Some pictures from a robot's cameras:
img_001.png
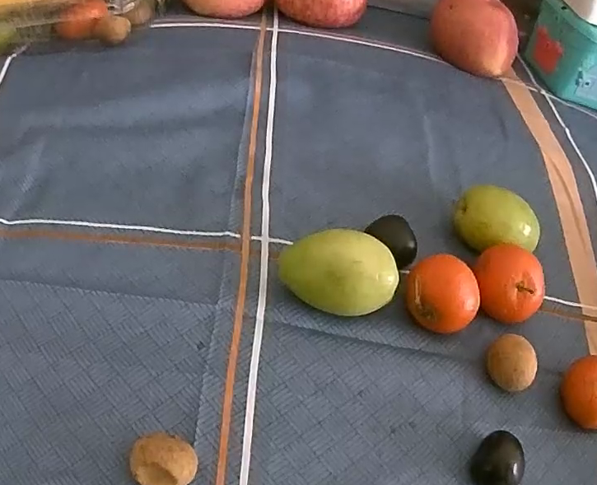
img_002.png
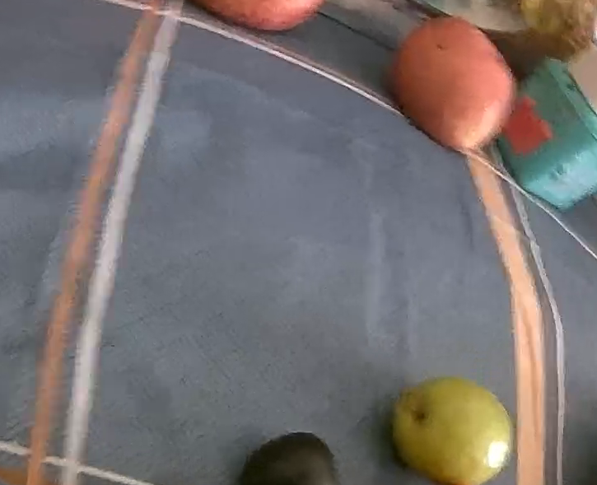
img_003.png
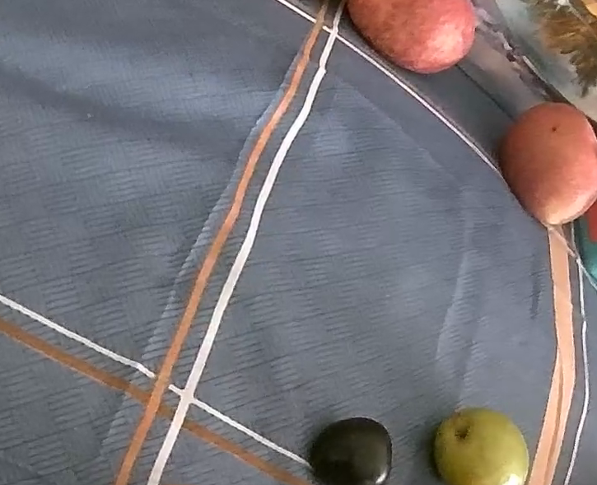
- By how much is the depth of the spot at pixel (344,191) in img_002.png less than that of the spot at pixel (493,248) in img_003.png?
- 2 inches.
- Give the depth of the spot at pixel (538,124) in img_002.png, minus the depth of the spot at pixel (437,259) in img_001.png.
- 4 inches.
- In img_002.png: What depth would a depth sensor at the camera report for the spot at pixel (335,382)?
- 7 inches.
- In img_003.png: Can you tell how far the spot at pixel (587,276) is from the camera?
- 14 inches.
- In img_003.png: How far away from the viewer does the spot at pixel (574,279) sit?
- 13 inches.
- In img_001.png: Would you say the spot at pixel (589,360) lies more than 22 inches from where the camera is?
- No.
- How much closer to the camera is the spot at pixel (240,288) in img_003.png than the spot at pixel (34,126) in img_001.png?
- 5 inches.
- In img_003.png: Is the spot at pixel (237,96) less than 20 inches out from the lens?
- Yes.
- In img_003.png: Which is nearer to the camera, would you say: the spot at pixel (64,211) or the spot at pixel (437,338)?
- The spot at pixel (64,211).
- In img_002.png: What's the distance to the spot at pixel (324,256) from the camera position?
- 8 inches.
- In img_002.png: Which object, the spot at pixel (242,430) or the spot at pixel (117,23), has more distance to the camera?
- The spot at pixel (117,23).
